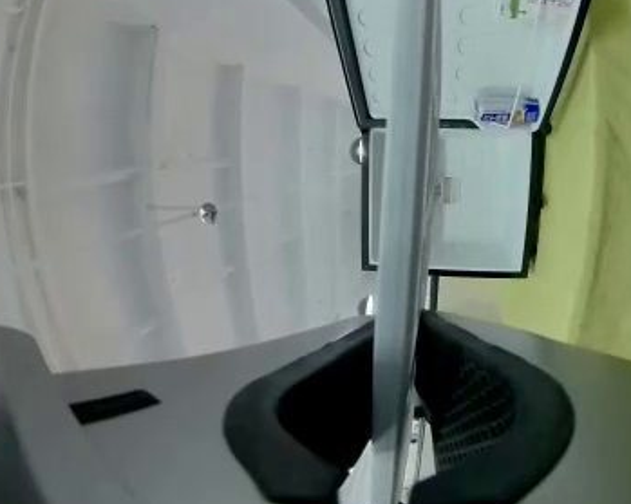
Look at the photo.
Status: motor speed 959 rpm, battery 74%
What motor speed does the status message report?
959 rpm

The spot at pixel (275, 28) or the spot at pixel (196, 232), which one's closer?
the spot at pixel (275, 28)

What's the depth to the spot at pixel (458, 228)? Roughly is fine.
83 cm

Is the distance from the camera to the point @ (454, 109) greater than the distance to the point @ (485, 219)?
no

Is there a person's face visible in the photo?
No, there isn't.

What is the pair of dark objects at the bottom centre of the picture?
They are the black fingers of the gripper.

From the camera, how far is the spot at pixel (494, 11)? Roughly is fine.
25 cm

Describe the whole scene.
A grey gripper with black fingers is at the bottom, and a pale bar runs up the picture from between them. Behind the bar are two white panels or compartments edged in black, with a small package in the upper one. A large whitish surface fills the left side, and a yellow-green one is on the right.

